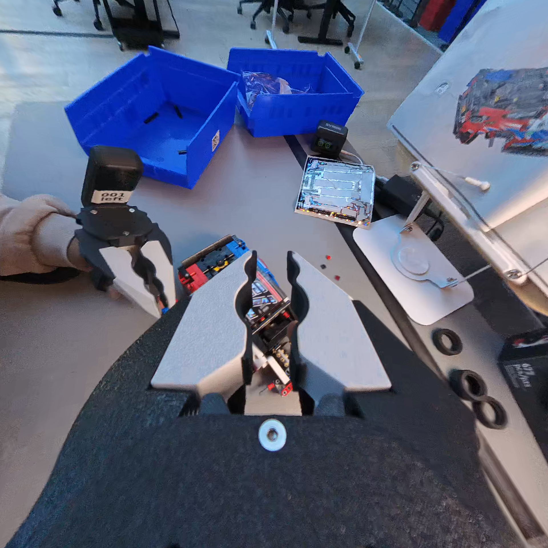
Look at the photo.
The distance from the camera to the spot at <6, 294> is 0.33m.
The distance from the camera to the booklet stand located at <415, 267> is 0.45m.
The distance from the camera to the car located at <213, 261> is 0.35m.
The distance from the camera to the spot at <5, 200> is 0.30m.
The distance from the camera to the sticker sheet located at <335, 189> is 0.51m.
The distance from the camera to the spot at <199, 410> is 0.06m.
